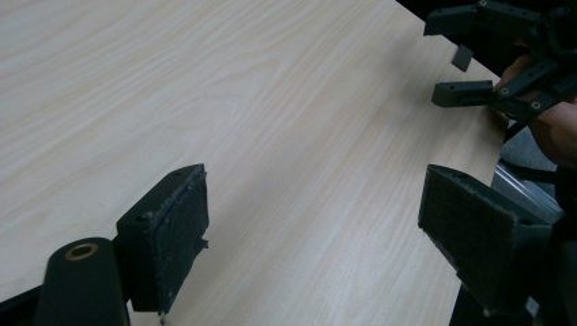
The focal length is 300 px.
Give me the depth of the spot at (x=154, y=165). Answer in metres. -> 0.20 m
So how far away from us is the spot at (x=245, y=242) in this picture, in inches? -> 8 in
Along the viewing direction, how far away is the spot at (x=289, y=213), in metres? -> 0.22 m
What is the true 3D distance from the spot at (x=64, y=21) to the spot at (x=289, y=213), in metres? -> 0.23 m
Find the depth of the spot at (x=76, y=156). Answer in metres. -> 0.19 m
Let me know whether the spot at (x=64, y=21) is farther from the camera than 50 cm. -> no
